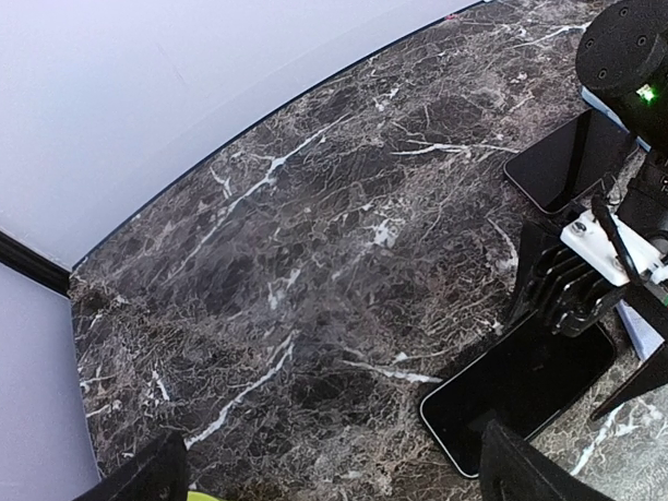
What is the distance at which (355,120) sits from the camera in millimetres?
413

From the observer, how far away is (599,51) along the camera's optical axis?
0.445ft

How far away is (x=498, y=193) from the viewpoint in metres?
0.32

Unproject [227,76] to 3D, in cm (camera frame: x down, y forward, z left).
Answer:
(-22.1, 42.8, 13.4)

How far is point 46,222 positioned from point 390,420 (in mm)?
513

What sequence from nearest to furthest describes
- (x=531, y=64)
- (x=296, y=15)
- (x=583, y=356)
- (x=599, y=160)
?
(x=583, y=356), (x=599, y=160), (x=531, y=64), (x=296, y=15)

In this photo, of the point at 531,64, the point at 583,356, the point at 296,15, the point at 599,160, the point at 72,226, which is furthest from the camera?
the point at 72,226

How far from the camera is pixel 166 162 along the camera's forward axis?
0.47 metres

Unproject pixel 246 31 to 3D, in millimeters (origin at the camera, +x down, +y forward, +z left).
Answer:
(-268, 394, 106)

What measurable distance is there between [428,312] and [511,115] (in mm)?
233

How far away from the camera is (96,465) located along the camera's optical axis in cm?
31.4

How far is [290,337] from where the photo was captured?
317 mm

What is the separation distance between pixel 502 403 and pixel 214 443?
24.1cm

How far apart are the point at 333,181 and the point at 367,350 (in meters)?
0.18

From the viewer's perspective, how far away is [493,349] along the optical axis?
24.8 cm

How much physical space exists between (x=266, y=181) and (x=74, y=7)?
30.4cm

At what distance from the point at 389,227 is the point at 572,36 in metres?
0.39

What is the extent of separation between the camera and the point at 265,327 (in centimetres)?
32.8

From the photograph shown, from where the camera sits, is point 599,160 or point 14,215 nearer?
point 599,160

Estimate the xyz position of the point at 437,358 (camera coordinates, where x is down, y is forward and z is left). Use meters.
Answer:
(0.082, 0.271, -0.079)

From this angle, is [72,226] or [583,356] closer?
[583,356]

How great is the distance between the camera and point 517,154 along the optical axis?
321mm
